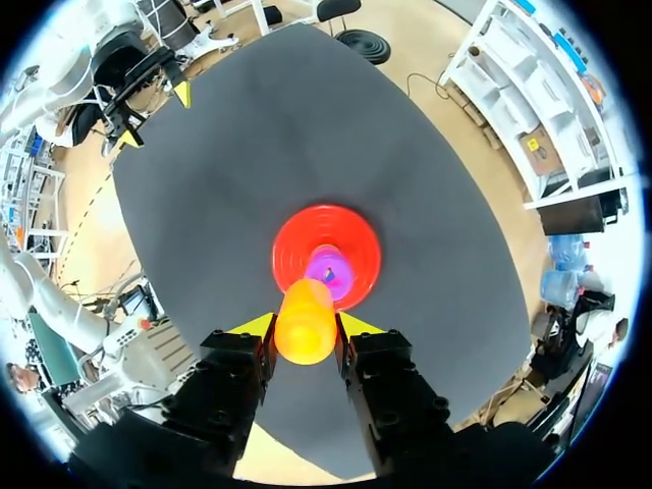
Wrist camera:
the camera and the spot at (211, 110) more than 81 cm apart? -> no
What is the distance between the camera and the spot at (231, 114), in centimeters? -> 36.7 cm
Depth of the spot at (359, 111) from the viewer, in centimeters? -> 35.2 cm
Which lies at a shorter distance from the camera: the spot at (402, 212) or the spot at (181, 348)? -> the spot at (402, 212)
